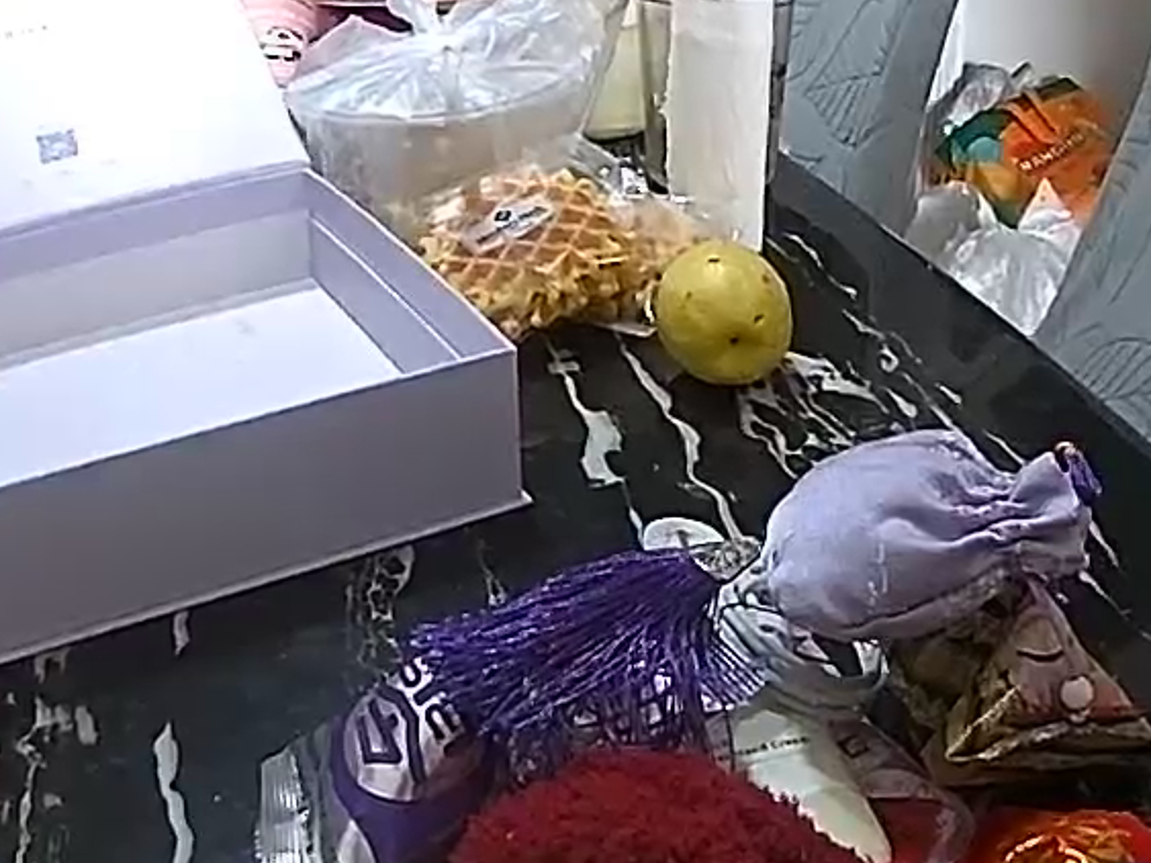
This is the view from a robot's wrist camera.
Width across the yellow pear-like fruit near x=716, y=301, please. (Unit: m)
0.052 m
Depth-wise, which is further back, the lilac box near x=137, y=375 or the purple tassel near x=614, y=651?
the lilac box
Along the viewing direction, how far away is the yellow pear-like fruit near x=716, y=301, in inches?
18.0 in
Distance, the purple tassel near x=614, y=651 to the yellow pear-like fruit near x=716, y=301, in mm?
217 mm
